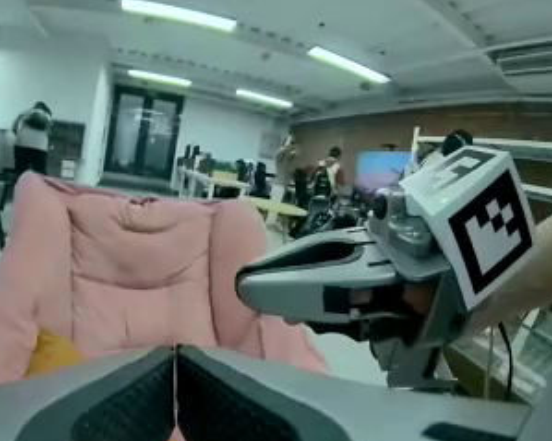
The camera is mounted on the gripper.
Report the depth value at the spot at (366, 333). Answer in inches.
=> Approximately 8.3 in
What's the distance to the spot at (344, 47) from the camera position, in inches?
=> Approximately 143.1 in
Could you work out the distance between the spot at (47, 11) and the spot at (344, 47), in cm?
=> Approximately 417.0 cm
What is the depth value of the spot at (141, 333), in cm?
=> Approximately 56.2 cm
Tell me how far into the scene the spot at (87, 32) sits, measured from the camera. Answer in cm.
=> Approximately 317.0 cm
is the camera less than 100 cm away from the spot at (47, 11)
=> No
